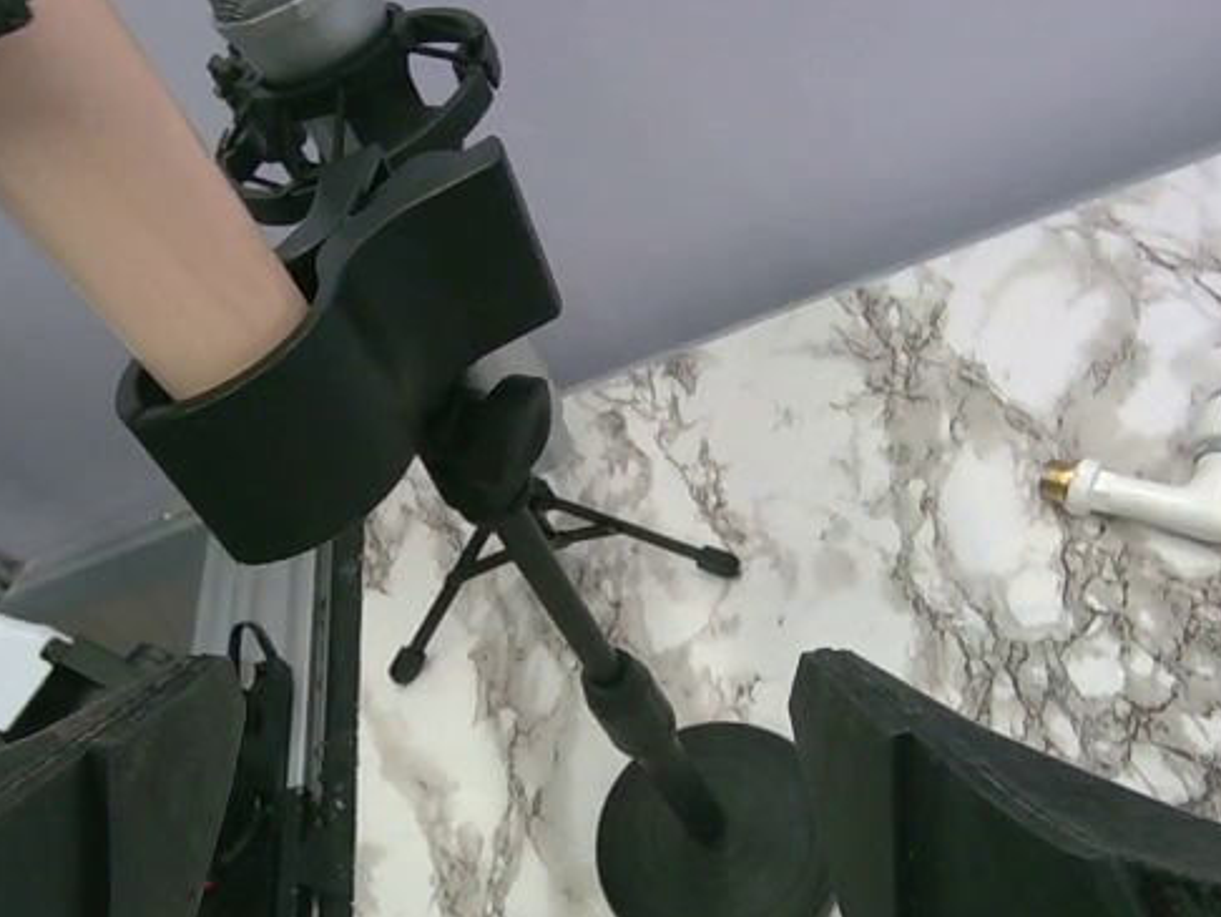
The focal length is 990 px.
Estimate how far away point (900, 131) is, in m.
0.593
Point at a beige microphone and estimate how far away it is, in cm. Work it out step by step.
Location: (59, 114)
Opposite edges: (18, 222), (182, 115)
Span in the image = sqrt((182 - 18)^2 + (222 - 115)^2) = 196 px
Real span: about 3.1 cm
Depth = focal length * real span / span in the image = 990 * 3.1 / 196 = 15.7 cm
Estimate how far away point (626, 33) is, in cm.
53.3
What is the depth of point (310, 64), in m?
0.272
